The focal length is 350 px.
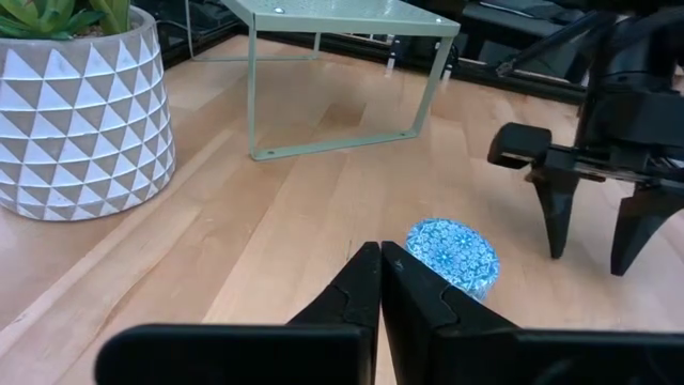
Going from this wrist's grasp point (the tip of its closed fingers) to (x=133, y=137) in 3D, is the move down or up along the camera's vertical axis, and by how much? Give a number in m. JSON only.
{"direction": "up", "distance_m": 0.060}

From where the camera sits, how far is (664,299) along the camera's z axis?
27.7cm

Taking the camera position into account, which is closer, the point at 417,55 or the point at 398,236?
the point at 398,236

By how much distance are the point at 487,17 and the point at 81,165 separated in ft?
3.371

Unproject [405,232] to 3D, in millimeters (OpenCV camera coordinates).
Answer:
(51, 31, 295)

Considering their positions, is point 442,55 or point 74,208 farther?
point 442,55

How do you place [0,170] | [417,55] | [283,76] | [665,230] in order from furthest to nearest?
[417,55] → [283,76] → [665,230] → [0,170]

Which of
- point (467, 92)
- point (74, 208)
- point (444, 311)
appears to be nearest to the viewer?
point (444, 311)

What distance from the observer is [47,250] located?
8.88 inches

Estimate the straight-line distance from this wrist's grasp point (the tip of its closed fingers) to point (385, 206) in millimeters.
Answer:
210

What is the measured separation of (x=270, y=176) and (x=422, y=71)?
17.93 inches

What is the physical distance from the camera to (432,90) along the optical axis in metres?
0.408

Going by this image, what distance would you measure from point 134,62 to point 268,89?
28.2 cm

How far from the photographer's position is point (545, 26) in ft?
3.106

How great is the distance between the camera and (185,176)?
0.308 meters

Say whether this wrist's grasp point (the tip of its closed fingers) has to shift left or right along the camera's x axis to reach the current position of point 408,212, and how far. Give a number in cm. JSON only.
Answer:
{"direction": "right", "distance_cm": 4.8}

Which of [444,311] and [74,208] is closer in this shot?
[444,311]

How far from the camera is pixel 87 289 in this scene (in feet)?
0.685

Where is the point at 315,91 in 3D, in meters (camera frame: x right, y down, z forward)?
(-0.043, -0.155, 0.512)

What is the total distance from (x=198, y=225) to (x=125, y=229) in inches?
1.95

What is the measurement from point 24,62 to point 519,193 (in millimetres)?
411

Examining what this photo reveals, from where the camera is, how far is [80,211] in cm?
24.3

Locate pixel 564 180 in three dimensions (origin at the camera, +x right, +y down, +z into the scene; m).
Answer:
(0.182, -0.014, 0.284)

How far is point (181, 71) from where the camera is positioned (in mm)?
502

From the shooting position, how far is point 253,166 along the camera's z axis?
1.107 ft

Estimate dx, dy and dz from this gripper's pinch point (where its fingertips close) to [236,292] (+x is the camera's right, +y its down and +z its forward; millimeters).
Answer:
(-80, 43, 114)

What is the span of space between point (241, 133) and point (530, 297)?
320 mm
